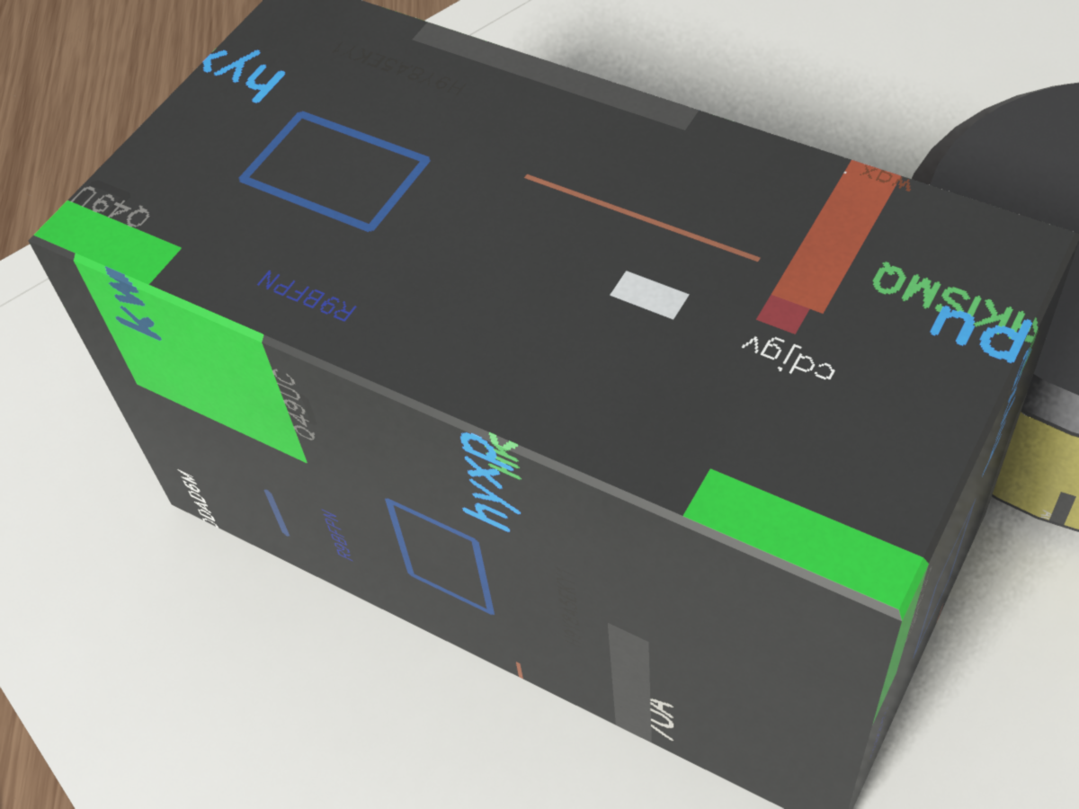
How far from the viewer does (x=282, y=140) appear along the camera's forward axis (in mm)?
216

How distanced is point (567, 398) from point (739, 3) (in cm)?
18.7

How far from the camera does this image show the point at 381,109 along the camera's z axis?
0.218 meters

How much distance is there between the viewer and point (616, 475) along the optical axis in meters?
0.177

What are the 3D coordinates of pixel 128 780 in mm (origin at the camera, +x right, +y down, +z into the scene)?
(-68, 63, 239)

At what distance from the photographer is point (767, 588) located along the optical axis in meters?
0.174

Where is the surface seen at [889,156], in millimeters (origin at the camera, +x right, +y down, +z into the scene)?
(75, -53, 308)

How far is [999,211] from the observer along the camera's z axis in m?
0.197

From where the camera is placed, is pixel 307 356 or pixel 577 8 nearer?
pixel 307 356

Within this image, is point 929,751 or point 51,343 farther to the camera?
point 51,343

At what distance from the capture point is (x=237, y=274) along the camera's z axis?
201mm

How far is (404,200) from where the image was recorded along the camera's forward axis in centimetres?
20.7

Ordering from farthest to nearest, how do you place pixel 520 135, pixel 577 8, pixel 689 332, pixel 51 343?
pixel 577 8 → pixel 51 343 → pixel 520 135 → pixel 689 332

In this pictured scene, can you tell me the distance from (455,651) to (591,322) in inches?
3.18

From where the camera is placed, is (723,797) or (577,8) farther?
(577,8)

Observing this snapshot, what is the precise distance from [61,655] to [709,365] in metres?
0.135

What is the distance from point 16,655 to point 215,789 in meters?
0.047

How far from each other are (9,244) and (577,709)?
840mm

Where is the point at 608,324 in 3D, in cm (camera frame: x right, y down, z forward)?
(0.9, -1.1, 19.1)

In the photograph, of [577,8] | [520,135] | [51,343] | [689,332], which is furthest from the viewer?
[577,8]

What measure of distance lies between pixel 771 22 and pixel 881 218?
0.496 ft

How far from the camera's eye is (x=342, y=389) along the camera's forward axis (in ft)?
0.633

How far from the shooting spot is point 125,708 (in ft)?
0.809
